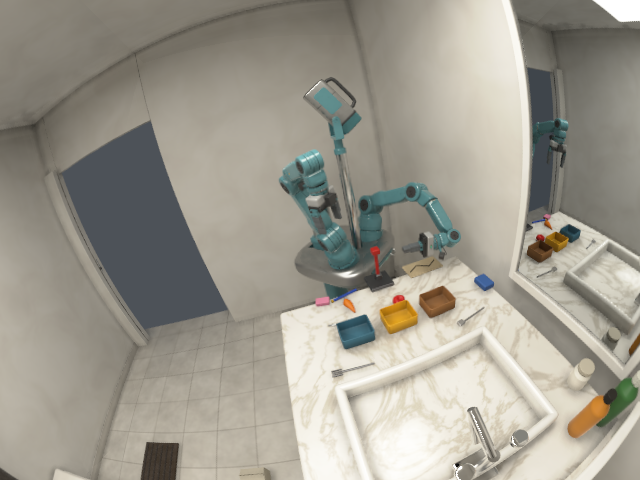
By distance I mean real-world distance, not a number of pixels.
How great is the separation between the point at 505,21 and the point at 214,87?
1775 millimetres

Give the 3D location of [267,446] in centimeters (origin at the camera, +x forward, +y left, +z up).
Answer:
(127.6, 33.4, -131.2)

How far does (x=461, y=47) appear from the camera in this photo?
746 millimetres

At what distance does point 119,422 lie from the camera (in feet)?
4.606

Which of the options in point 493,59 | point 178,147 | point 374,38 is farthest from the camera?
point 178,147

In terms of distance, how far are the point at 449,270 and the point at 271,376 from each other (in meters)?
1.499

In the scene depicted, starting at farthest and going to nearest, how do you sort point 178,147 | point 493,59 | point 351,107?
point 178,147 > point 351,107 > point 493,59

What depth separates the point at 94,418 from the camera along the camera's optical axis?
4.038ft

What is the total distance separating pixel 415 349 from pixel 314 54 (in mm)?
1933

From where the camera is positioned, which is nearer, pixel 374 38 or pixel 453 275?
pixel 453 275

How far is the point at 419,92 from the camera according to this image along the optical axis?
1184 mm

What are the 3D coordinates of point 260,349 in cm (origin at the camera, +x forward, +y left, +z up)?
(207.1, 51.0, -93.9)

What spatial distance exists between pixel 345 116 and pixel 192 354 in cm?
235.4

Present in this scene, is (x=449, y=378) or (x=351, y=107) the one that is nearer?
(x=449, y=378)

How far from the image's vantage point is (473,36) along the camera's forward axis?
65.6 cm

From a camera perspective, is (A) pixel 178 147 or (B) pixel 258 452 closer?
(B) pixel 258 452

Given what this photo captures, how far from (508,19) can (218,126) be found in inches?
71.41

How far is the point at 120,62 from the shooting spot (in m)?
1.259

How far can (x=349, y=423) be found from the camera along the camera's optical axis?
0.568 meters

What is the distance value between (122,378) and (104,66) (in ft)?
9.158

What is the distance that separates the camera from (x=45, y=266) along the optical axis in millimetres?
1294

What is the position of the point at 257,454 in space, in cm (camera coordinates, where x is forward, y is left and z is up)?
(122.7, 39.4, -135.3)

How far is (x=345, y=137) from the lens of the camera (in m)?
1.898
